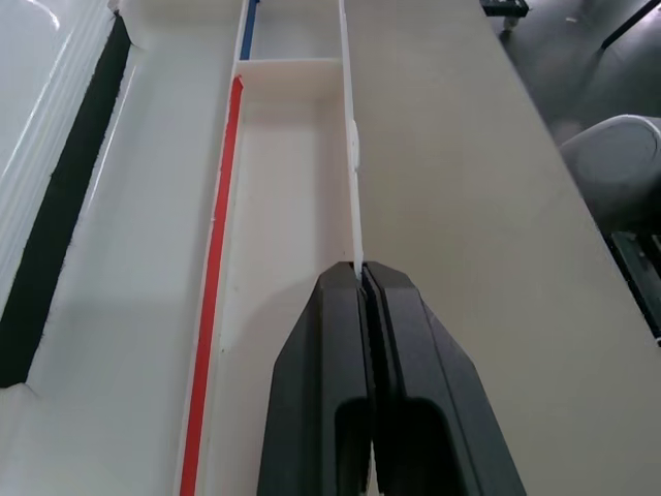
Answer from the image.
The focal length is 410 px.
> For this photo, is the surface at (268, 252) or the surface at (294, 145) closer to the camera? Answer in JSON.
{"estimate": "surface at (268, 252)"}
> Which of these is closer to the viewer: the surface at (644, 193) or the surface at (125, 86)? Answer in JSON.
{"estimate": "surface at (125, 86)"}
> Camera distance of the surface at (254, 251)? Use cm. Answer in JSON.
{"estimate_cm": 12.3}
> Estimate how far from the lens the surface at (476, 239) is. Use cm. Answer in JSON.
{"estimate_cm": 13.4}
